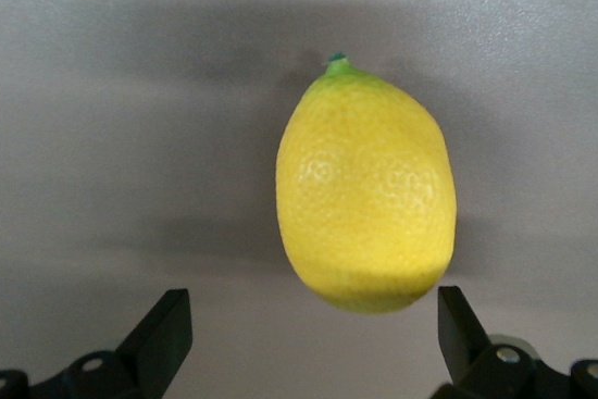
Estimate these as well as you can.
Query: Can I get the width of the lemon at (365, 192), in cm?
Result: 6.5
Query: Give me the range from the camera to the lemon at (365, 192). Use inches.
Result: 4.8
